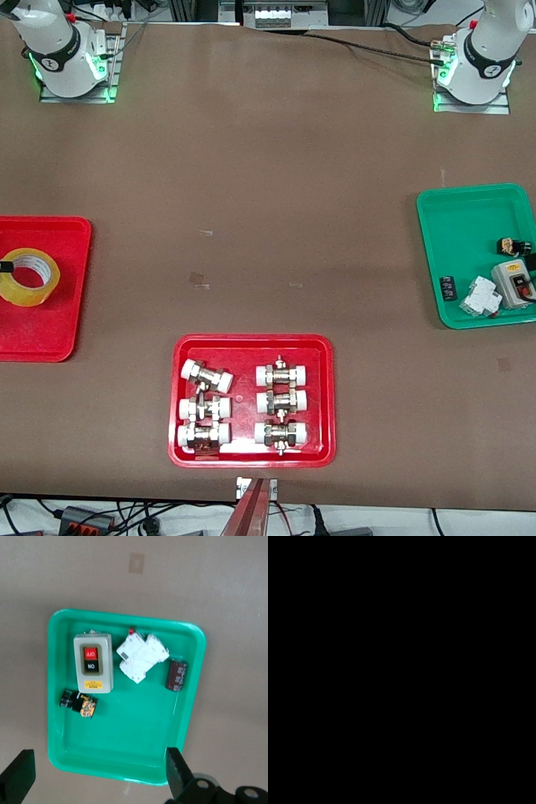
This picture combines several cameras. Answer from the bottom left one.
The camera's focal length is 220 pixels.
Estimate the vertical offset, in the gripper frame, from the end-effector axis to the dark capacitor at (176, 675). Looks like 1.2 inches up.
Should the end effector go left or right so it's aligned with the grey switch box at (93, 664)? I'd say left.
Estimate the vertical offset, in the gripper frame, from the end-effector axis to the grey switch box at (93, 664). Move 2.1 inches up.
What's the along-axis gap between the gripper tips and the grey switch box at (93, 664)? 7.9 inches or so.
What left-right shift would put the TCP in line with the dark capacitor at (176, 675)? 4.5 inches right, roughly.
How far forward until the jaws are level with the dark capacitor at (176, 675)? 8.5 inches more.
